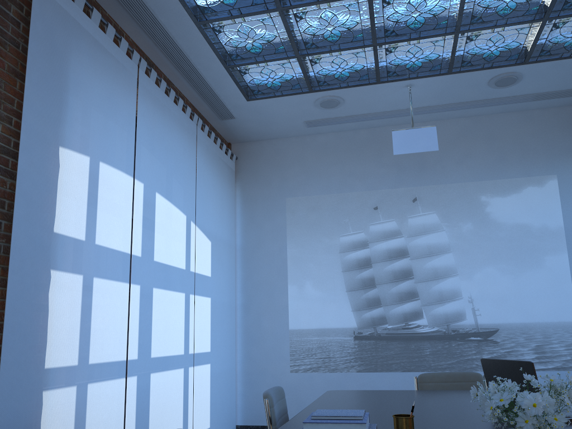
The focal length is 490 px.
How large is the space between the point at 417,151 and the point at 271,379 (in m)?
3.43

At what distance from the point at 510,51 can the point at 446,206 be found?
204 centimetres

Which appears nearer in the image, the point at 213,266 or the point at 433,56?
the point at 433,56

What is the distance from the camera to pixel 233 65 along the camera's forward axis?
204 inches

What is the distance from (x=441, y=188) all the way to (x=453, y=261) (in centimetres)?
97

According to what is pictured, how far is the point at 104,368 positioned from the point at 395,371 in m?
3.73

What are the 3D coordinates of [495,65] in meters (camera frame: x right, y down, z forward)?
(2.25, -1.81, 5.31)

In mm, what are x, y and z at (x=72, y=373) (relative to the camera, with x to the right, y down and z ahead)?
(-1440, 944, 3345)

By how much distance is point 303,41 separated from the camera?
15.7 ft

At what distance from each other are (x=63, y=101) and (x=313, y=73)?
2.80 m

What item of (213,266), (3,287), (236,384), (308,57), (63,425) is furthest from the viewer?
(236,384)

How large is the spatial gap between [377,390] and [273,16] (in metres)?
3.28

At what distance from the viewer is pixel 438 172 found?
21.3 feet

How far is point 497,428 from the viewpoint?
2179 mm

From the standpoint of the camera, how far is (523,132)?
20.8 ft

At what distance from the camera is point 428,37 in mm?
4766

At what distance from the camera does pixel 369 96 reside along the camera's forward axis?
590 cm

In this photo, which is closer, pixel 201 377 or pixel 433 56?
pixel 433 56

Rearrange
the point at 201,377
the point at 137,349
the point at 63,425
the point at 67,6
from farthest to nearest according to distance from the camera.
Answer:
the point at 201,377
the point at 137,349
the point at 67,6
the point at 63,425

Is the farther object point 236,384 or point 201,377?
point 236,384

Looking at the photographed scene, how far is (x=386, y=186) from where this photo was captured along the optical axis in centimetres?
662

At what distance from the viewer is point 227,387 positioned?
6185 millimetres

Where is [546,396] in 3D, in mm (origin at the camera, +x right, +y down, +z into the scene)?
(713, 445, 1355)
